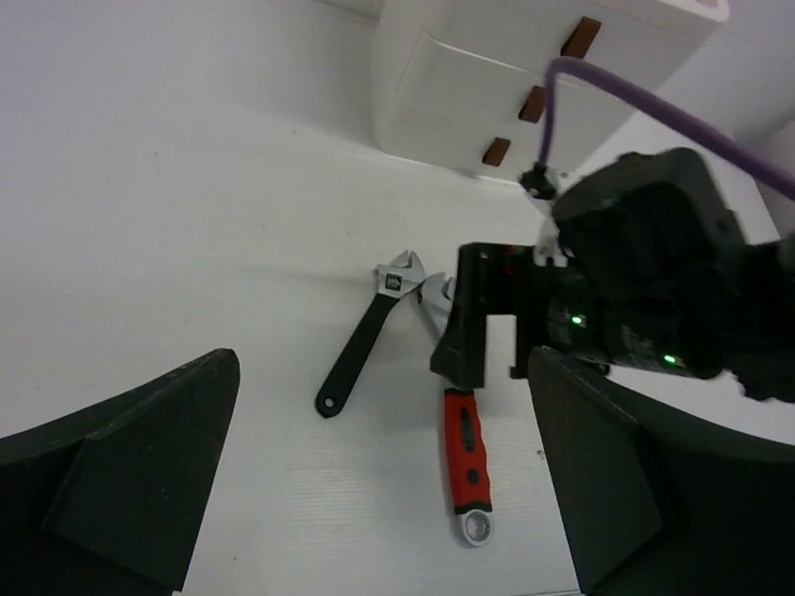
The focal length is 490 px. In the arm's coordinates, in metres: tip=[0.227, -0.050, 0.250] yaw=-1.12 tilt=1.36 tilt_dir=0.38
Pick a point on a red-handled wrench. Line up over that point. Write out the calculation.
Red-handled wrench: at (467, 471)
Going straight down, the gripper lands at: (281, 470)
Gap right in the picture ≈ 0.154 m
Gap up in the picture ≈ 0.006 m
Picture right, in the arm's axes = (cos(yaw), sin(yaw)) = (cos(-1.12), sin(-1.12)) = (0.436, -0.900)
Picture up, in the arm's axes = (-sin(yaw), cos(yaw)) = (0.900, 0.436)
Move = gap right * picture right + gap up * picture up = 0.154 * (0.436, -0.900) + 0.006 * (0.900, 0.436) = (0.073, -0.136) m
Goal = tip + move = (0.227, -0.050) + (0.073, -0.136) = (0.300, -0.186) m
Distance to move = sqrt(0.073^2 + (-0.136)^2) = 0.154 m
Lined up to begin with (within 0.02 m)? 0.154 >= 0.02, so no
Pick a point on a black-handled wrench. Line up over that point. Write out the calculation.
Black-handled wrench: at (401, 276)
Going straight down, the gripper lands at: (281, 470)
Gap right in the picture ≈ 0.095 m
Gap up in the picture ≈ 0.185 m
Picture right, in the arm's axes = (cos(yaw), sin(yaw)) = (cos(-1.12), sin(-1.12)) = (0.436, -0.900)
Picture up, in the arm's axes = (-sin(yaw), cos(yaw)) = (0.900, 0.436)
Move = gap right * picture right + gap up * picture up = 0.095 * (0.436, -0.900) + 0.185 * (0.900, 0.436) = (0.208, -0.005) m
Goal = tip + move = (0.227, -0.050) + (0.208, -0.005) = (0.435, -0.055) m
Distance to move = sqrt(0.208^2 + (-0.005)^2) = 0.208 m
Lined up to begin with (within 0.02 m)? 0.208 >= 0.02, so no
